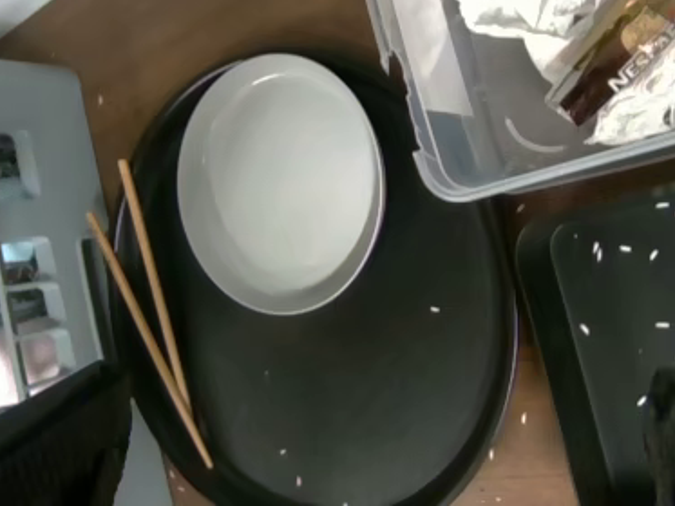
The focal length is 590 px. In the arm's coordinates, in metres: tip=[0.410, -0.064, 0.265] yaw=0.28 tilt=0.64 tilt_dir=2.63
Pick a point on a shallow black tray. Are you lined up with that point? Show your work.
Shallow black tray: at (350, 394)
Going straight down, the gripper lands at: (606, 247)
Gap right in the image ≈ -0.172 m
Gap up in the image ≈ -0.115 m
Image right, in the arm's axes = (cos(yaw), sin(yaw)) = (cos(0.28), sin(0.28)) = (0.961, 0.276)
Image up, in the arm's axes = (-sin(yaw), cos(yaw)) = (-0.276, 0.961)
Move = gap right * image right + gap up * image up = -0.172 * (0.961, 0.276) + (-0.115) * (-0.276, 0.961) = (-0.134, -0.158) m
Goal = tip + move = (0.410, -0.064) + (-0.134, -0.158) = (0.276, -0.222) m
Distance to move = sqrt((-0.134)^2 + (-0.158)^2) = 0.207 m
Lined up (within 0.02 m)? 0.207 >= 0.02, so no
